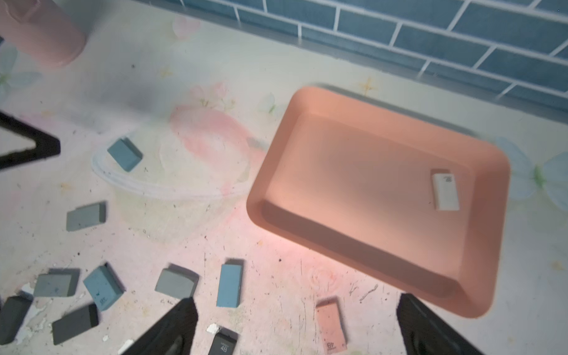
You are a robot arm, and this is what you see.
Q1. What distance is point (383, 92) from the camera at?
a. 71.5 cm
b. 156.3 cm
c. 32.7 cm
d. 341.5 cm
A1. c.

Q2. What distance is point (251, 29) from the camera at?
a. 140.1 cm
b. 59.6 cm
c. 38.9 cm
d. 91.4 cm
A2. c.

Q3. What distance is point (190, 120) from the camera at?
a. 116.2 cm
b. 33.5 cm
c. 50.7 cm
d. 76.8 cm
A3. b.

